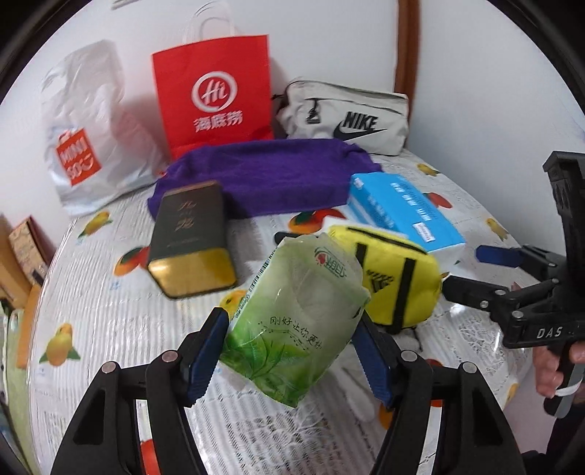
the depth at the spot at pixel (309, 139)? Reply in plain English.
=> The distance from the camera to the spot at pixel (309, 139) is 44.0 centimetres.
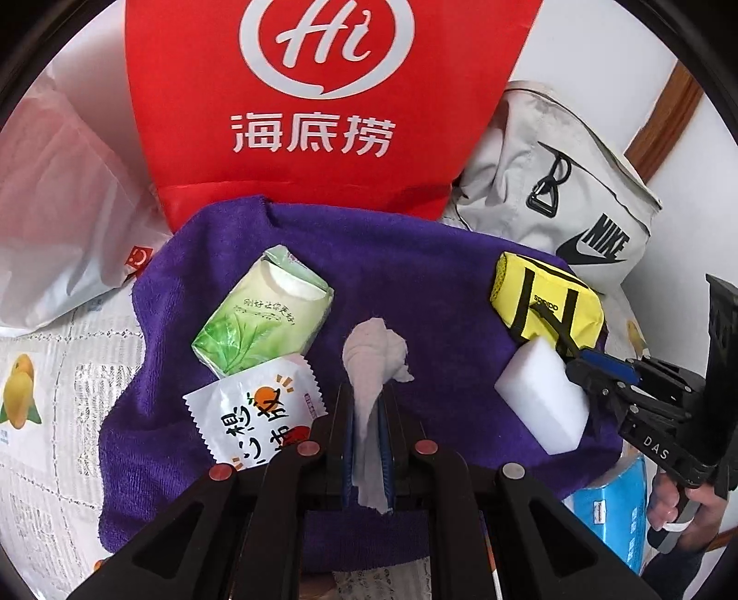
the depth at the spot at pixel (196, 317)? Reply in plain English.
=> The distance from the camera to the spot at pixel (196, 317) is 13.9 centimetres.
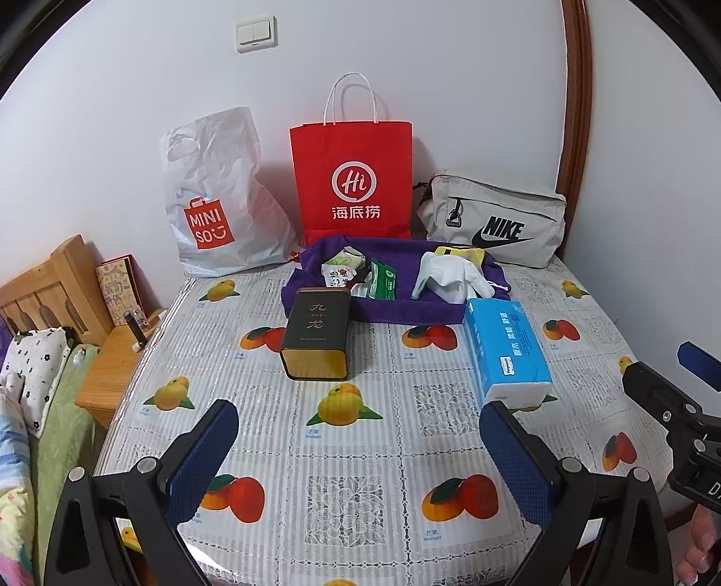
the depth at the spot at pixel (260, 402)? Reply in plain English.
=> The distance from the camera to the spot at pixel (260, 402) is 33.5 centimetres.
